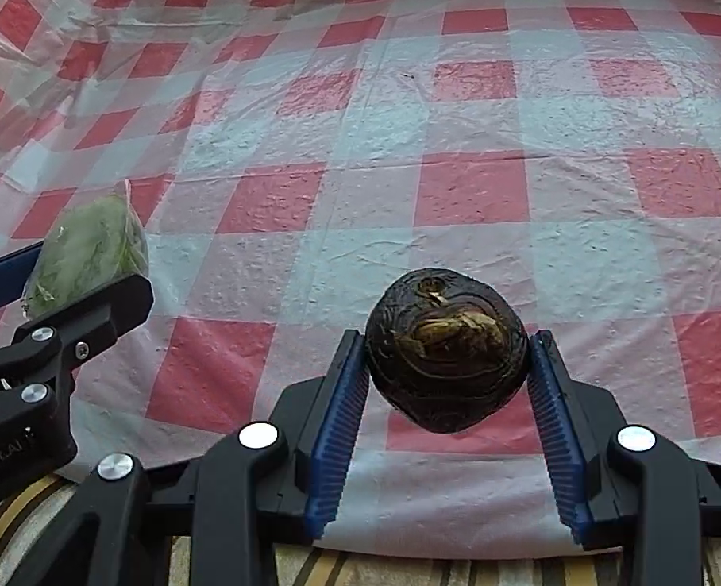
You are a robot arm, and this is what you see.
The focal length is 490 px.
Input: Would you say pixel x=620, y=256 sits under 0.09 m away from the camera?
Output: No
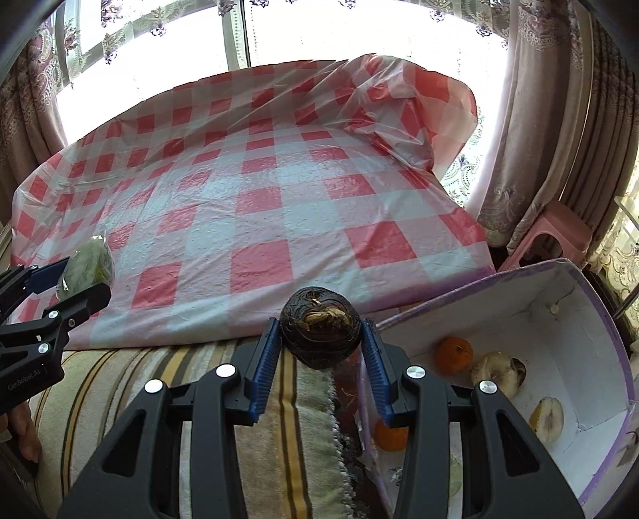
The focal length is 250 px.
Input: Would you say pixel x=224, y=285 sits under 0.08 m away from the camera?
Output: No
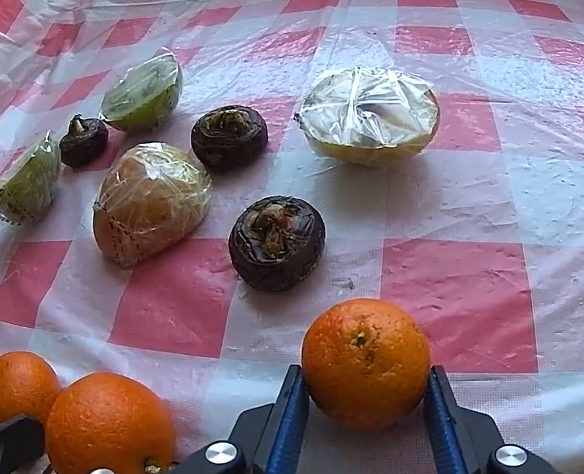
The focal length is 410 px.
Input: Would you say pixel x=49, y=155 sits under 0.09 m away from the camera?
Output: No
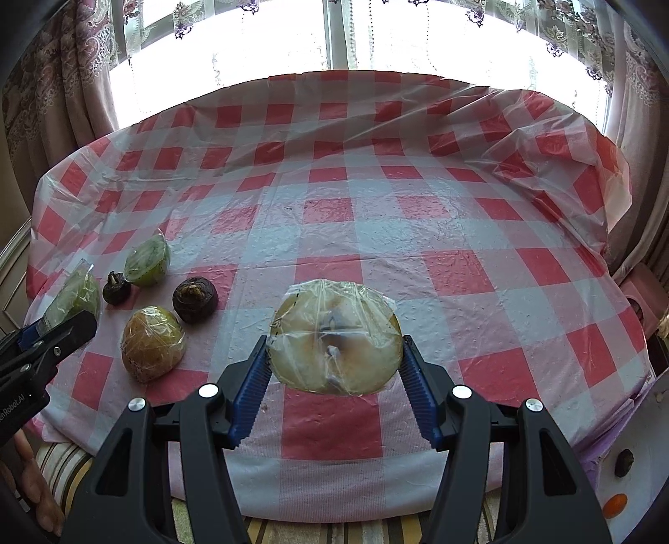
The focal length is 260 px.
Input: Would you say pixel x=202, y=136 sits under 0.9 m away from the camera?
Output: Yes
